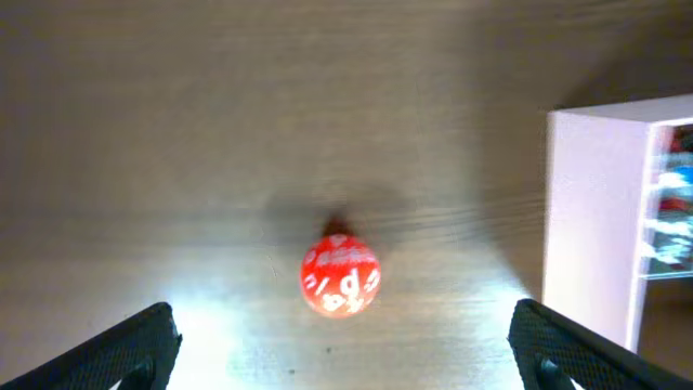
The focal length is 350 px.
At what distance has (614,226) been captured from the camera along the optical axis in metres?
0.210

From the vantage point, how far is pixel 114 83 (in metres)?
0.284

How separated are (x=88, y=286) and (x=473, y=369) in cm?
38.8

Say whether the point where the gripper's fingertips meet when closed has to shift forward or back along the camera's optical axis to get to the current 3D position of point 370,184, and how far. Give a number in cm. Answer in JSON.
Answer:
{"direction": "forward", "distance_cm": 20.3}

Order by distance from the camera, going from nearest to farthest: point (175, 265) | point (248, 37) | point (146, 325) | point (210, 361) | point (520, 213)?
1. point (146, 325)
2. point (248, 37)
3. point (520, 213)
4. point (175, 265)
5. point (210, 361)

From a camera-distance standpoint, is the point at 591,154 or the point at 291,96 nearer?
the point at 591,154

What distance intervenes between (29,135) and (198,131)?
15.0 cm

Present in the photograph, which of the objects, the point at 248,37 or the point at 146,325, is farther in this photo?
the point at 248,37

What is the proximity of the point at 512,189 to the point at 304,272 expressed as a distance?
0.185 metres

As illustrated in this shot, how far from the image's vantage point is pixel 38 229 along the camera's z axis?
0.324m

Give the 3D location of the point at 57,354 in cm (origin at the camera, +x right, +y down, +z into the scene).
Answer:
(-30.3, 16.6, 36.3)

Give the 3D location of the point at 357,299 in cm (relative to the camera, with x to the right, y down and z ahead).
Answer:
(0.7, 7.7, 26.2)

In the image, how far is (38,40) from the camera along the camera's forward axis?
0.910 feet

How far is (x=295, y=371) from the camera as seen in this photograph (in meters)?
0.357

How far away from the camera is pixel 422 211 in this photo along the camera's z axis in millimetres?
303

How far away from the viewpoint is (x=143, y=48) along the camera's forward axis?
276mm

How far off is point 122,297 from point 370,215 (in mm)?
256

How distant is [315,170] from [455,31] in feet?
0.499

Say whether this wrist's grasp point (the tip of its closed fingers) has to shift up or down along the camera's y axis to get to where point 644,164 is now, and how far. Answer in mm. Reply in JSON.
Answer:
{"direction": "up", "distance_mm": 50}

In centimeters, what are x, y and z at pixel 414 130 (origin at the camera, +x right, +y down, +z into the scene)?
(5.3, -5.3, 28.4)

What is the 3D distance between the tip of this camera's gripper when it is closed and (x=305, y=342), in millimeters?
278

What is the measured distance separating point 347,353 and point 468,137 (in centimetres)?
23.6

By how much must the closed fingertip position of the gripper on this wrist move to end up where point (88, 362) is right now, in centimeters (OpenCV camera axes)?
(-4.7, -0.3, -3.0)

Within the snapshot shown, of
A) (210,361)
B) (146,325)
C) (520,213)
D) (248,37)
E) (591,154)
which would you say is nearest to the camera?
(146,325)

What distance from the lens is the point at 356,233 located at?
1.020 feet

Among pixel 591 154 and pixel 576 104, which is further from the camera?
pixel 576 104

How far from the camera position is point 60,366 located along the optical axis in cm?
6.3
